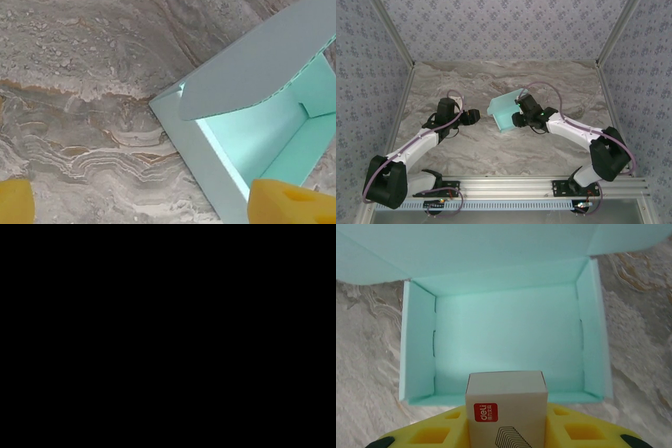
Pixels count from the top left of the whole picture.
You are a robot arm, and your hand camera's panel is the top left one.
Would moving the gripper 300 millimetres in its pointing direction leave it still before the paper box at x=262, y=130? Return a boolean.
false

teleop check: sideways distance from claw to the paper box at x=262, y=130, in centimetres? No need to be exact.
10 centimetres to the right

